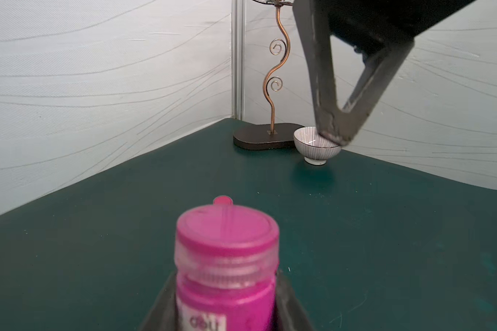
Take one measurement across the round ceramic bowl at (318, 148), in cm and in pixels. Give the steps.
Physical span ≈ 10.4 cm
Edge pixels: (294, 131), (329, 158)
Span in pixels = √((329 − 294)² + (158 − 131)²) = 44 px
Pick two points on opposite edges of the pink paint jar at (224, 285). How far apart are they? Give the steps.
Physical span ≈ 3.0 cm
Edge pixels: (177, 285), (275, 286)
Span in pixels = √((275 − 177)² + (286 − 285)²) = 98 px
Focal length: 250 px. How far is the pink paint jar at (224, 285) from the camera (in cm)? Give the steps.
Distance = focal length × physical span / span in pixels = 250 × 3.0 / 98 = 7.7 cm
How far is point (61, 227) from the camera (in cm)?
40.2
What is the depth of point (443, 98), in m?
0.52
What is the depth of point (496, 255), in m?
0.35
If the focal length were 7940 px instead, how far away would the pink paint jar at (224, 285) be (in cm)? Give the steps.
Distance = focal length × physical span / span in pixels = 7940 × 3.0 / 98 = 243.1 cm
